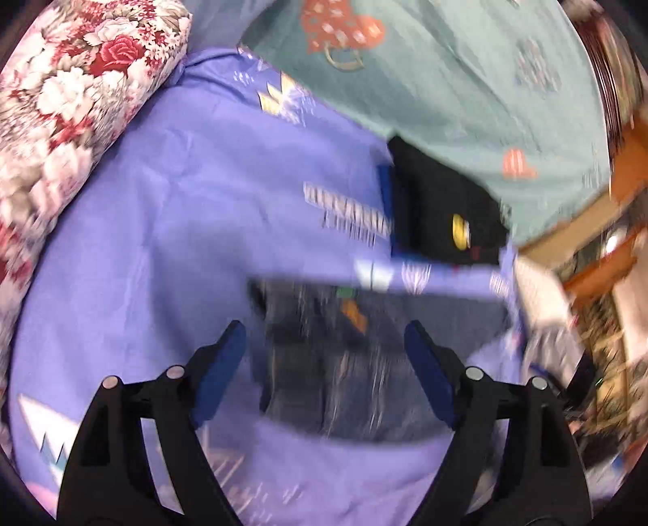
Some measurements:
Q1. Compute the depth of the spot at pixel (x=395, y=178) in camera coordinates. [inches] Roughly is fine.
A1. 17 in.

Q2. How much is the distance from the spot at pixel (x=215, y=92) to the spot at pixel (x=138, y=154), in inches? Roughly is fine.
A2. 6 in.

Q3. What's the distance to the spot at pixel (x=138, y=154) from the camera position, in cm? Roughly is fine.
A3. 23 cm.

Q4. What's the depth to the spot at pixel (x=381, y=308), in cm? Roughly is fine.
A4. 35 cm.

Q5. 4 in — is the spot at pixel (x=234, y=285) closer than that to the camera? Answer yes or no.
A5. No.

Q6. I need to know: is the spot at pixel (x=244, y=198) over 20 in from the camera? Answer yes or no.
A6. No.

